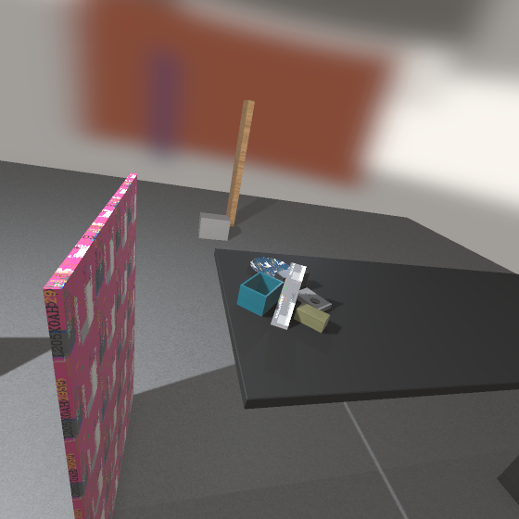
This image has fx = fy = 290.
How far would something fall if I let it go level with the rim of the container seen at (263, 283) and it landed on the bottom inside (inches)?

2.3 inches

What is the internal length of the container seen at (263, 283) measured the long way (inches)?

4.0 inches

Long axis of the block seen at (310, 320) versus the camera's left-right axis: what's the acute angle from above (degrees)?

31 degrees

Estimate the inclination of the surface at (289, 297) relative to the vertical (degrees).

51 degrees

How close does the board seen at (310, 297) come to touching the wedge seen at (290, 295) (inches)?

0.5 inches

